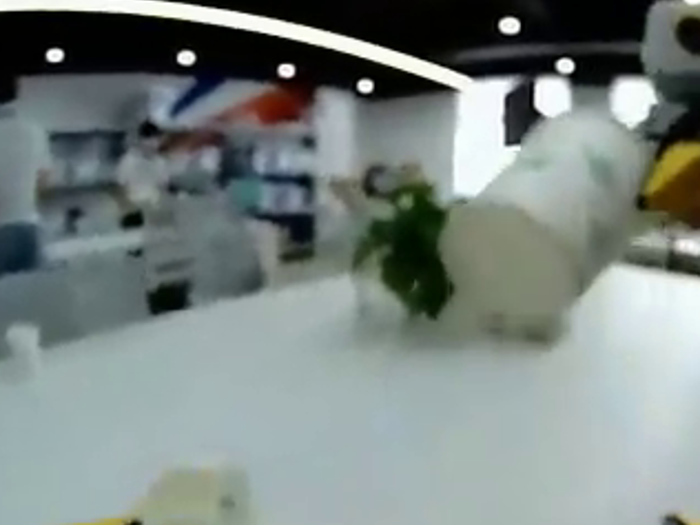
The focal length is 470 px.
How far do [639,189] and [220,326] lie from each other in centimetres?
95.9

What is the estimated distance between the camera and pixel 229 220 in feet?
6.71

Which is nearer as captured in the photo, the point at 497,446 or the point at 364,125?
the point at 497,446

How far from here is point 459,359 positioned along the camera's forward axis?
0.81 metres

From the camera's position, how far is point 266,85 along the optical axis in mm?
5888

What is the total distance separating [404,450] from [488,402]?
0.18 meters

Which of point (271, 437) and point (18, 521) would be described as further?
point (271, 437)

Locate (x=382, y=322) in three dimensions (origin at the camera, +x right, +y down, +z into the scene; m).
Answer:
(0.071, 0.131, 1.031)

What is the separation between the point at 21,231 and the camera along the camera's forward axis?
1.89 m

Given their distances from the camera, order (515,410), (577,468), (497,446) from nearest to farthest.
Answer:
(577,468) < (497,446) < (515,410)

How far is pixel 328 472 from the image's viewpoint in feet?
1.59

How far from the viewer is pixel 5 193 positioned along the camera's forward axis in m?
1.84

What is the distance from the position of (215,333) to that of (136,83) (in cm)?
483.5

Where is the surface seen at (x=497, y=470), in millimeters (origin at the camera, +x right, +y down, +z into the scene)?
(164, 231, 473)

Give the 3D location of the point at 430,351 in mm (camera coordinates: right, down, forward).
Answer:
(149, 162, 849)

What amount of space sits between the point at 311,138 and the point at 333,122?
410 mm

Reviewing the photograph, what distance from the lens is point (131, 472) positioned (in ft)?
1.54

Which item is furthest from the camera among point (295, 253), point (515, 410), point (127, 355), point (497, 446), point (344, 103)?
point (344, 103)

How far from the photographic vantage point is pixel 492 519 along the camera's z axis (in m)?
0.39

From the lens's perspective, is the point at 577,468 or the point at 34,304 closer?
the point at 577,468

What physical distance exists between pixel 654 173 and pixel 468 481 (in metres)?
0.40

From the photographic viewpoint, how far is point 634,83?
435.0 centimetres

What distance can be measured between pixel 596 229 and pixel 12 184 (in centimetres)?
248.1
